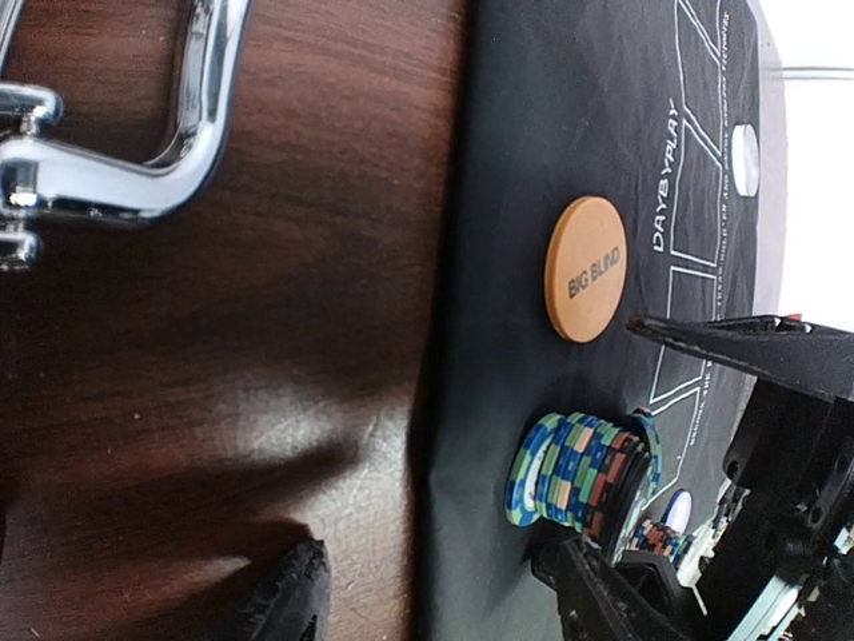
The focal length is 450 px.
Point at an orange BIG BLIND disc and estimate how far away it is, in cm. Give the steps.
Location: (589, 254)
Edge pixels: (575, 340), (596, 197)
Size in pixels = √((596 - 575)² + (340 - 197)²) = 145 px
Physical size ≈ 4.7 cm
Distance from the camera = focal length · physical size / size in pixels = 450 · 4.7 / 145 = 14.6 cm
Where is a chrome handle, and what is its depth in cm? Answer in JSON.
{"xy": [123, 192], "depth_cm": 4.6}
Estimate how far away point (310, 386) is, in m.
0.088
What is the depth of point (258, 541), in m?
0.085
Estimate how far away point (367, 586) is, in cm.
10.8
